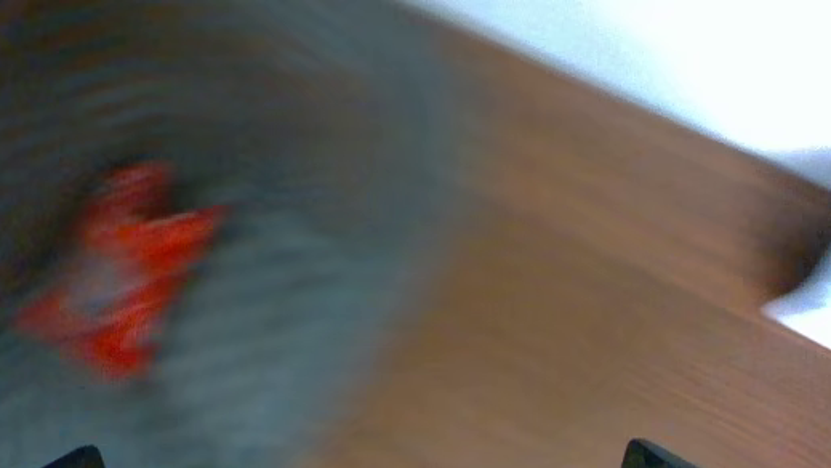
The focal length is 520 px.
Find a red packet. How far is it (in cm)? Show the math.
Position in the image: (98, 313)
Edges: (74, 235), (175, 296)
Size in pixels = √((175 − 74)² + (296 − 235)²) = 118 px
Real size ≈ 10.6 cm
Depth = focal length × real size ÷ size in pixels = 520 × 10.6 ÷ 118 = 46.7 cm
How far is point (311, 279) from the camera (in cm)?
45.7
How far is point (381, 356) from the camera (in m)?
0.444
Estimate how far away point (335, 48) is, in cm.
50.6
